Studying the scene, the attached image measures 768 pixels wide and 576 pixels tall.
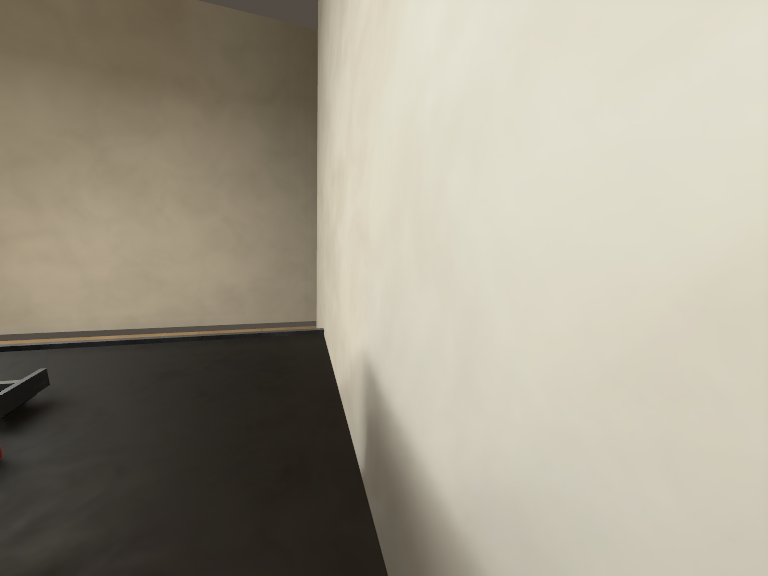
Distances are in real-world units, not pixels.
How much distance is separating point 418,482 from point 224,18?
3866 mm

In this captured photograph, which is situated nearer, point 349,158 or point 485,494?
point 485,494

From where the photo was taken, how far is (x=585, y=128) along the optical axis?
0.20 meters

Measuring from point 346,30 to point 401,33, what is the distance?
0.74m

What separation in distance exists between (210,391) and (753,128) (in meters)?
0.66

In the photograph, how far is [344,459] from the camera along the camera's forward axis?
1.258ft

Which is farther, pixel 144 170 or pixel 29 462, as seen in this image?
pixel 144 170

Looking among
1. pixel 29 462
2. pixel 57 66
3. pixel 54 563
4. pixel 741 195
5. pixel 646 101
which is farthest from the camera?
pixel 57 66

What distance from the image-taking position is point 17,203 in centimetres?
252.6

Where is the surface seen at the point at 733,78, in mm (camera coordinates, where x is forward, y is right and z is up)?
(132, 160, 96)

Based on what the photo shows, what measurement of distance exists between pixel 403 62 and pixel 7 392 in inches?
31.63

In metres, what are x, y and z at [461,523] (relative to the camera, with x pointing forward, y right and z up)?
(0.356, 0.095, -0.289)

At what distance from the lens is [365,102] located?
0.80 metres

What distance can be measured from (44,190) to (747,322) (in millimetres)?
4082

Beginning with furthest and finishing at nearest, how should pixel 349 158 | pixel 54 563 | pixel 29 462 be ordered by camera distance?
1. pixel 349 158
2. pixel 29 462
3. pixel 54 563

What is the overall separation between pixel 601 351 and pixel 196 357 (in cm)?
72.4

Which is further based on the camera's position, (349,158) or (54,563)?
(349,158)

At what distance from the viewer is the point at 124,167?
2.69 metres

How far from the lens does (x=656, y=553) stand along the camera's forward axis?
16.3cm

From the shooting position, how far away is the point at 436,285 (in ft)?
1.35

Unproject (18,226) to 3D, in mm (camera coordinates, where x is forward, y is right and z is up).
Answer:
(2560, -3230, 544)

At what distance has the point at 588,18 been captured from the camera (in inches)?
7.75

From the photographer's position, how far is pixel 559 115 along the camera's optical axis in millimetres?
219
